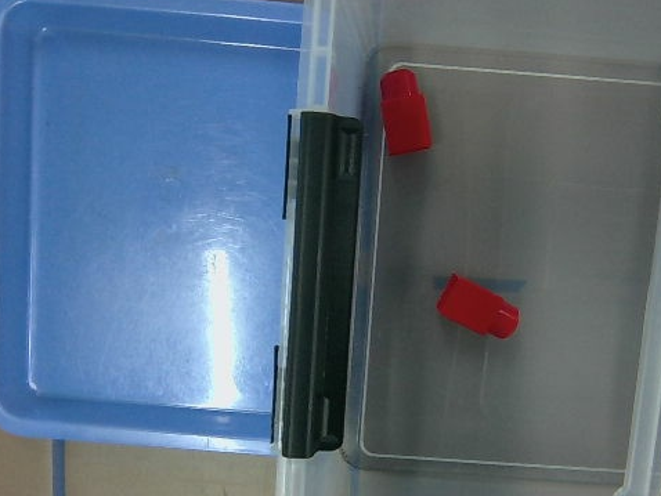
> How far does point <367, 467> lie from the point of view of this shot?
50.5 cm
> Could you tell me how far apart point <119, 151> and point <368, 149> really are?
18.8 cm
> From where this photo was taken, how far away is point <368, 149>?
48.2 cm
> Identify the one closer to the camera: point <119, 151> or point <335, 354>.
point <335, 354>
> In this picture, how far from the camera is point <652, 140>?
46.9 cm
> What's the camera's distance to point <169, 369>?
51.0 cm
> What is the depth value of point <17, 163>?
49.5 cm
